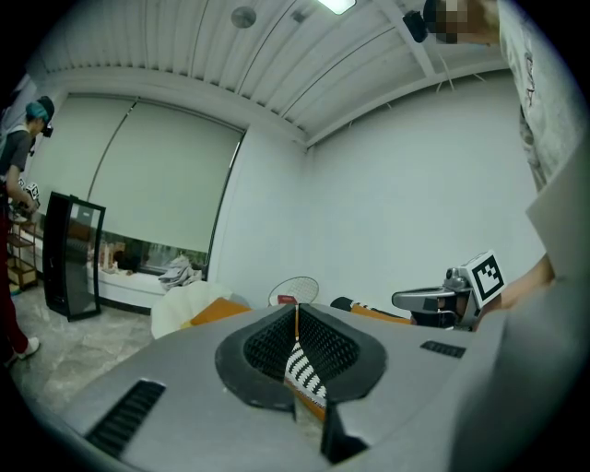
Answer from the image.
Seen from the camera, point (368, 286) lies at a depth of 1.08 meters.
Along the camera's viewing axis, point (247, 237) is 1.63 meters out.
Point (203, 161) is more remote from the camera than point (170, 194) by 0.19 meters.
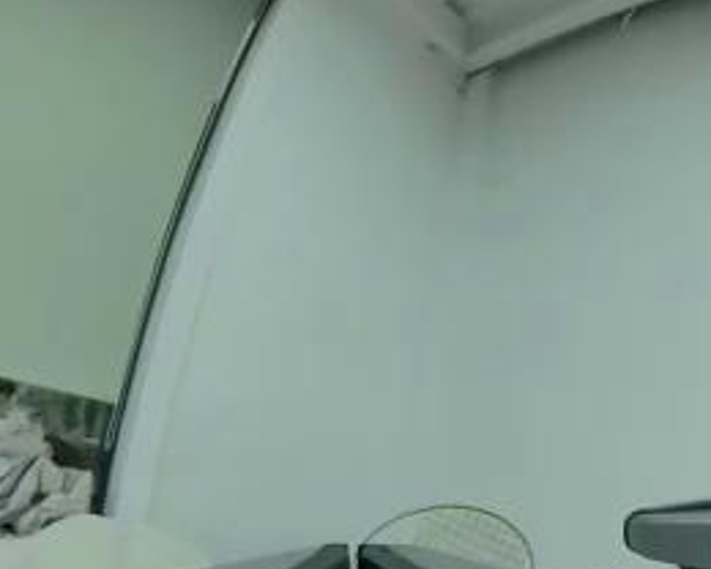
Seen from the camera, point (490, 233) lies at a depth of 1.68 meters.
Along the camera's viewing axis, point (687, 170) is 1.15 meters out.
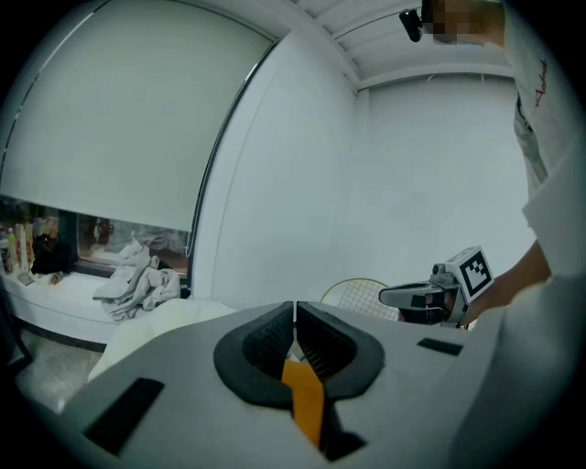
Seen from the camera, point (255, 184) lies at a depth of 0.70 meters.
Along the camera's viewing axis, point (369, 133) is 1.05 meters out.
